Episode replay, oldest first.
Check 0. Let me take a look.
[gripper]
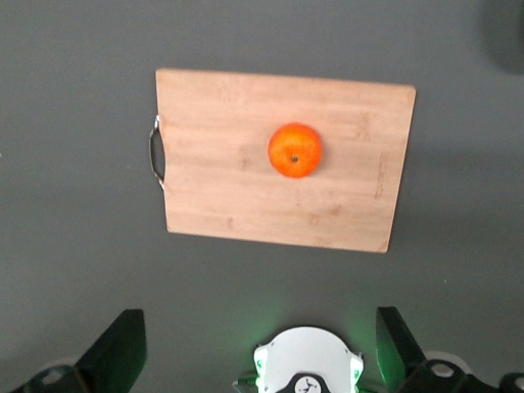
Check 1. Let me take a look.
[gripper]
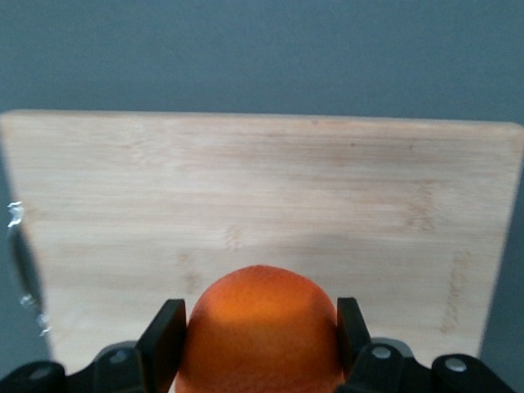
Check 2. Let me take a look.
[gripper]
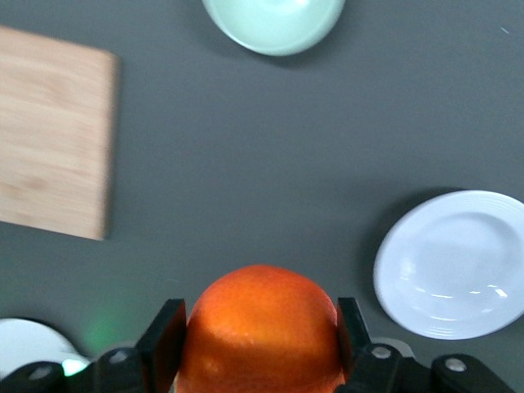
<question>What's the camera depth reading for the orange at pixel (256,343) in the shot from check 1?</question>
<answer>5.3 inches.</answer>
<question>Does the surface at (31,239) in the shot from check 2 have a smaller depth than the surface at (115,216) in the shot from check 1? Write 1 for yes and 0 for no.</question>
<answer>0</answer>
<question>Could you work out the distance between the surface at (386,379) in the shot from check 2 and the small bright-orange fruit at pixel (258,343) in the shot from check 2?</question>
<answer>2.0 inches.</answer>
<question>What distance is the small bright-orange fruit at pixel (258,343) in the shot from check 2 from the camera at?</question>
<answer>5.5 inches.</answer>
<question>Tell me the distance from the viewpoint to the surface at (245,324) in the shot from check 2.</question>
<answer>5.6 inches.</answer>
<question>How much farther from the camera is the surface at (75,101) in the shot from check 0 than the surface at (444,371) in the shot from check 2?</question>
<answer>17.9 inches.</answer>
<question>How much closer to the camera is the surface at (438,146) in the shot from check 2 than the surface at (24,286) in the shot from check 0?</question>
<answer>9.6 inches.</answer>
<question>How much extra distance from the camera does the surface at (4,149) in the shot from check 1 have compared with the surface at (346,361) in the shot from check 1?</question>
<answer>5.4 inches.</answer>
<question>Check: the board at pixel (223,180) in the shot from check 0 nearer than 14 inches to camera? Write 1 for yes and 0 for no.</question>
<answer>0</answer>
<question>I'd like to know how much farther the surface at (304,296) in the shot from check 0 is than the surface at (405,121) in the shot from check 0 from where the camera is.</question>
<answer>5.8 inches.</answer>
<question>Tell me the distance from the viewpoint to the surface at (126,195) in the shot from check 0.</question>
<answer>23.9 inches.</answer>
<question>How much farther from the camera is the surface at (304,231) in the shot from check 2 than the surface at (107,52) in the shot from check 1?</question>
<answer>10.8 inches.</answer>
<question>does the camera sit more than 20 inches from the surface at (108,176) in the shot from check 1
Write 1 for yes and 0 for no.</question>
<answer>0</answer>
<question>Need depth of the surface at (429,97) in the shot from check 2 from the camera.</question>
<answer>17.6 inches.</answer>
